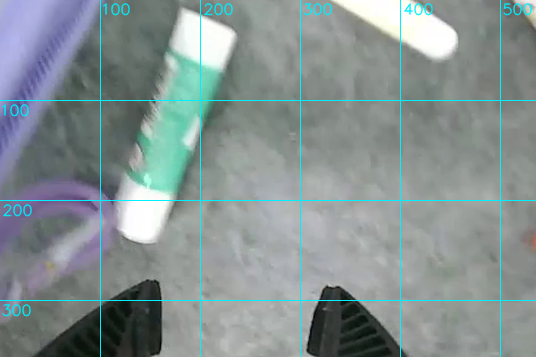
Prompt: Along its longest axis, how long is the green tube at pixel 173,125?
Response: about 84 millimetres

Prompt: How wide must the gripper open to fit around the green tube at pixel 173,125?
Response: about 20 millimetres

